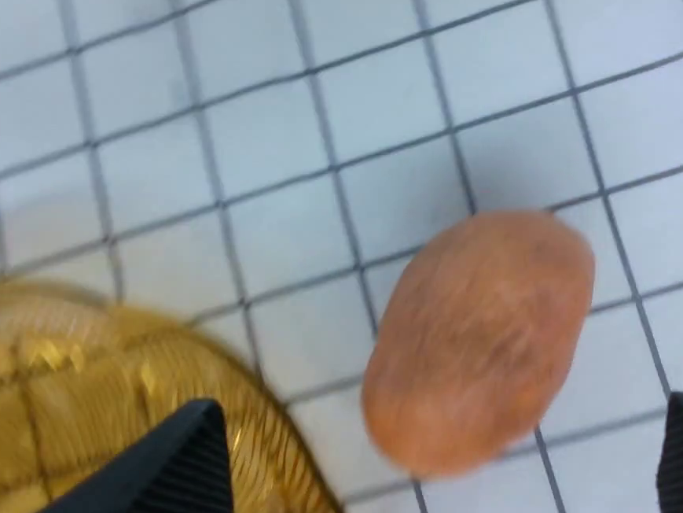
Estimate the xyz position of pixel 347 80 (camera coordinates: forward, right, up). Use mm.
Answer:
(275, 3, 67)

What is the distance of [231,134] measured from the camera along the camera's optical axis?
0.28 metres

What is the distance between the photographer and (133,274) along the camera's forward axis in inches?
11.58

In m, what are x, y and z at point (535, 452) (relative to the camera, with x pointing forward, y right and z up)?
(0.242, 0.067, -0.068)

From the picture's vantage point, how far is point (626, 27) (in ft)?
0.82

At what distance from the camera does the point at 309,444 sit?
264mm

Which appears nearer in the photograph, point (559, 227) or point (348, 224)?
point (559, 227)

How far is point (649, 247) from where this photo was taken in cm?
24.0

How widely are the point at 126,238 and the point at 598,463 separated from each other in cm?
19.9

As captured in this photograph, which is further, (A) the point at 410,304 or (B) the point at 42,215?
(B) the point at 42,215

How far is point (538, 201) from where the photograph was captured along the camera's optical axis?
0.25 meters

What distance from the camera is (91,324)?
0.918 feet

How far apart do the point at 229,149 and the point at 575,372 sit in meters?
0.16

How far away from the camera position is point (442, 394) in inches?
7.56

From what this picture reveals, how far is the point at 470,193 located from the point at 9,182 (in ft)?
0.64

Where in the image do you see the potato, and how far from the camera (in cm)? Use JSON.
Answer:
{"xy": [476, 341], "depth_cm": 19.2}

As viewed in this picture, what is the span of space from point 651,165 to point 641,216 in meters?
0.02
